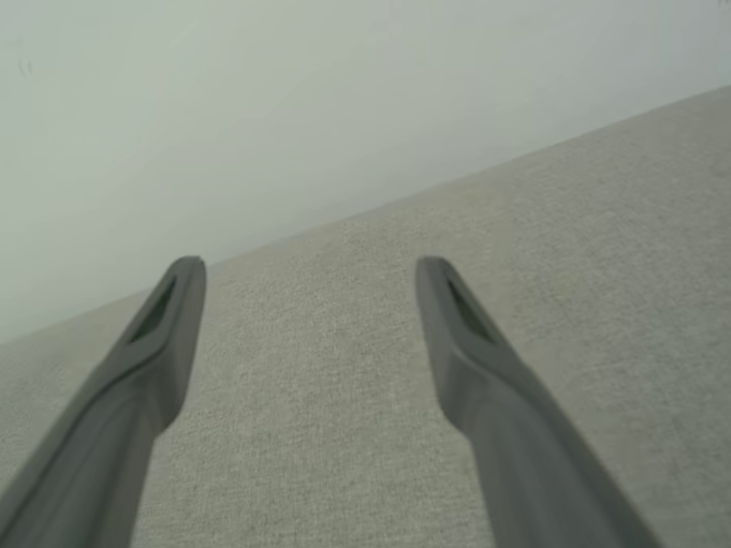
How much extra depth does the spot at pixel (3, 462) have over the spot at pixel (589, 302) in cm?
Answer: 6.2 centimetres behind.
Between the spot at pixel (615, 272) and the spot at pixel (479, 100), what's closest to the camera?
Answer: I'd say the spot at pixel (615, 272).
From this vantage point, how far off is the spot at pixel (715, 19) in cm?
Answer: It's 56.6 centimetres away.
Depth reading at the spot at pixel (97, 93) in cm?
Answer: Approximately 58.7 centimetres.
